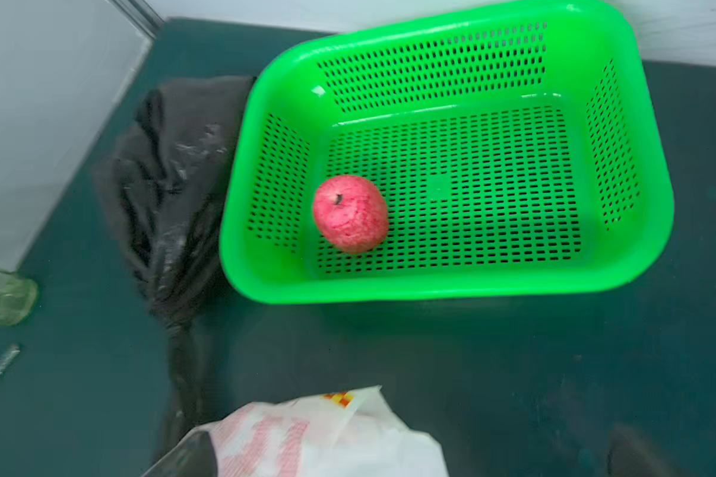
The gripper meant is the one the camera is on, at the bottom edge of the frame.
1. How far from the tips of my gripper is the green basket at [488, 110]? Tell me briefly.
The green basket is 42.4 centimetres away.
